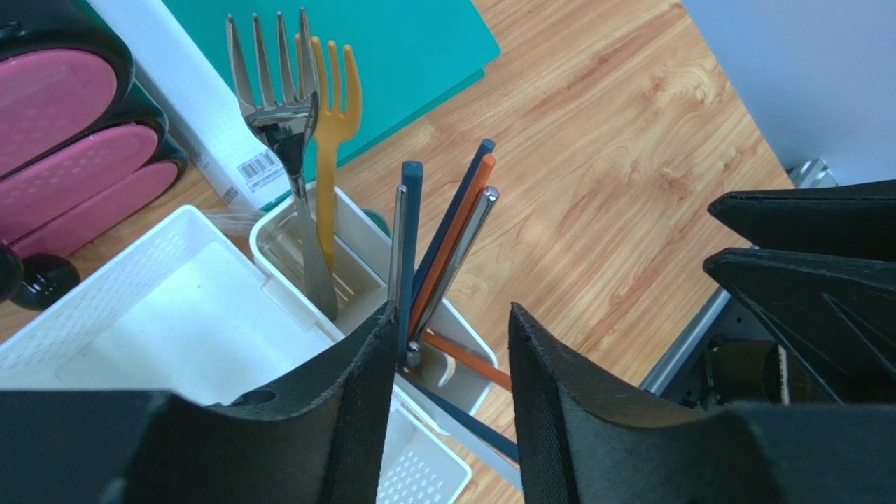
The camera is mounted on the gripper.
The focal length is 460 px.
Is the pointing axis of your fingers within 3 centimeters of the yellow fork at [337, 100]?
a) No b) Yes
a
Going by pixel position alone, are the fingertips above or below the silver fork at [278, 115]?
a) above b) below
b
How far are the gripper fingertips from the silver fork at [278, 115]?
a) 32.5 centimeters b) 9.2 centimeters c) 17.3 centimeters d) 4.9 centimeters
b
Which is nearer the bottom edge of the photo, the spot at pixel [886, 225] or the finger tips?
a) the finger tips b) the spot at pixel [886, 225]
a
